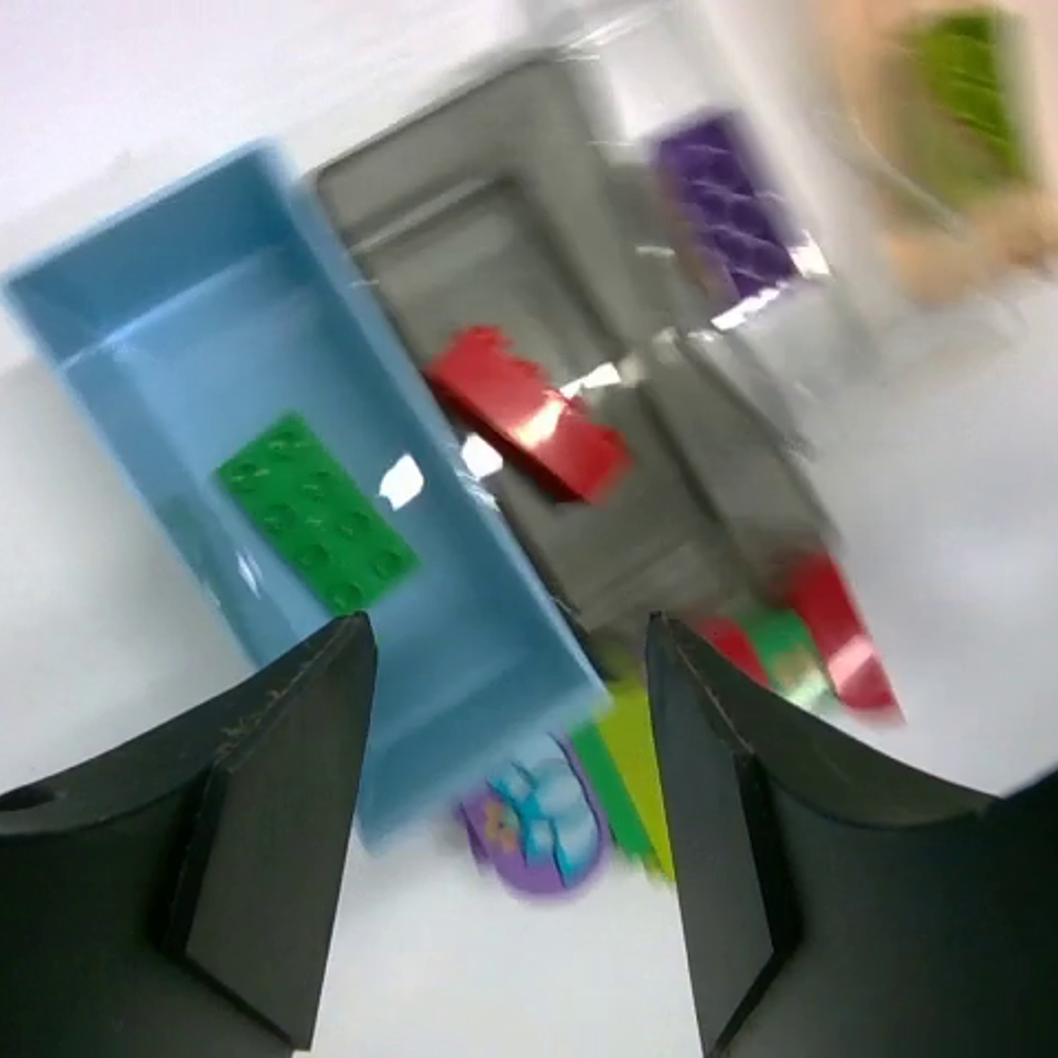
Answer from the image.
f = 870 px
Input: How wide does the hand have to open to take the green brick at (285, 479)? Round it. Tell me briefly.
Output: Something like 3 centimetres.
